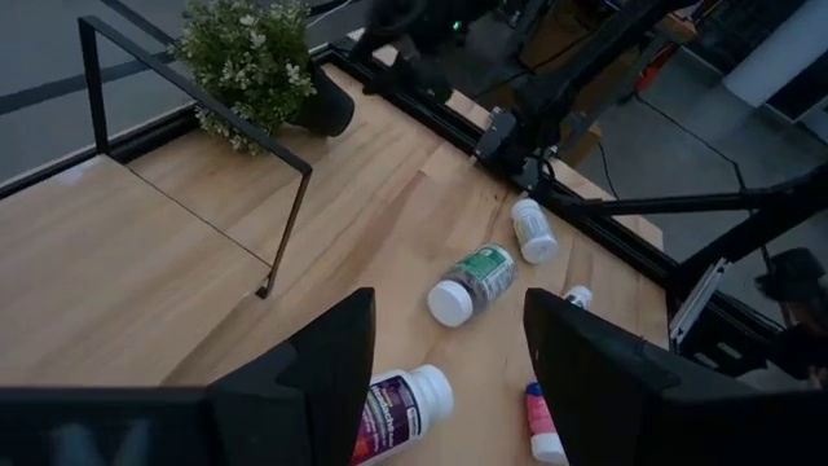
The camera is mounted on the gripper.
Using the camera axes x right, y down, z forward, what are the x, y, z coordinates of the white bottle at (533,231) in cm?
=> (16.9, -0.9, 60.6)
Taking the camera as the origin, where is the magenta label? Express it as x, y, z in cm along x right, y down, z forward.
=> (-2.1, 15.0, 33.2)
